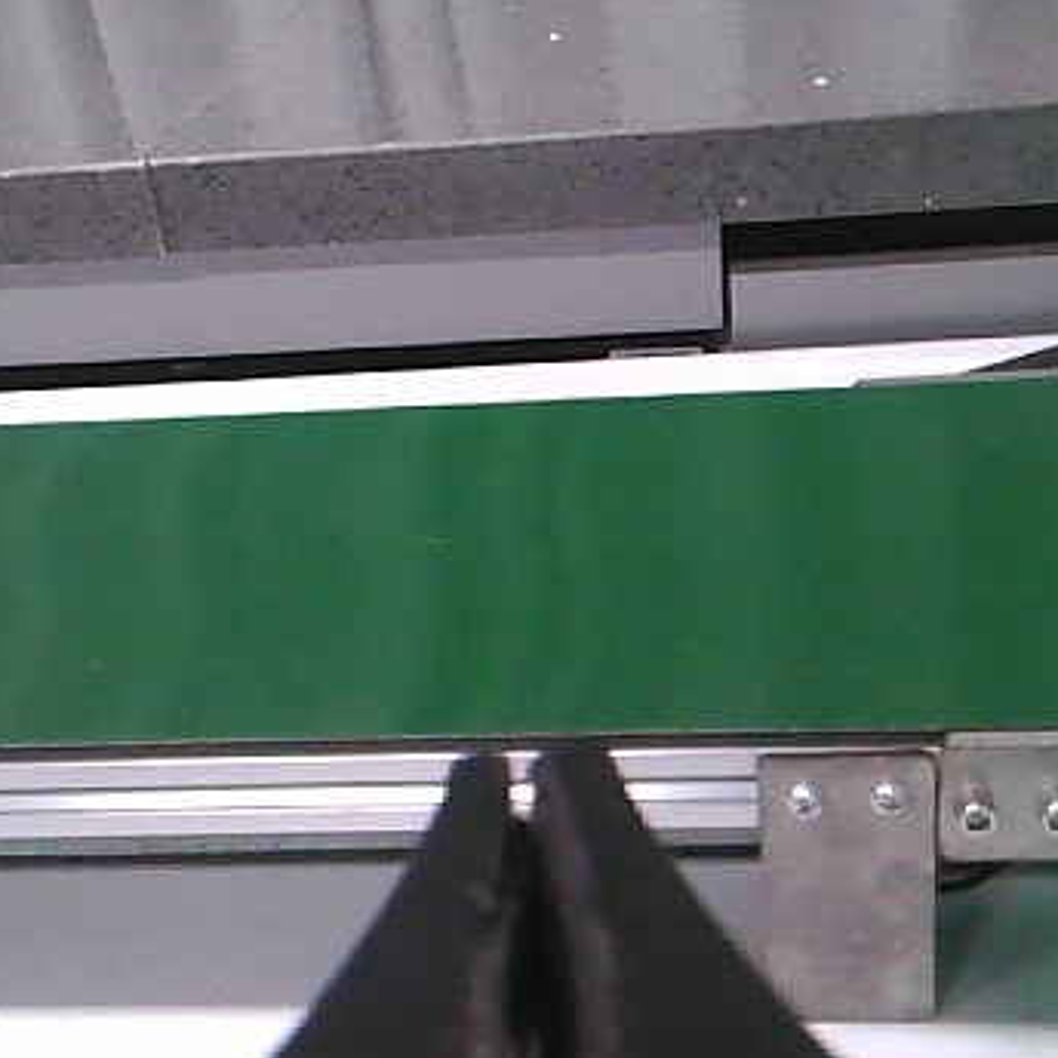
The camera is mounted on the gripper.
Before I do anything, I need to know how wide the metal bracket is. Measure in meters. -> ~0.032 m
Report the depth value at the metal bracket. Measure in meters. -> ~0.300 m
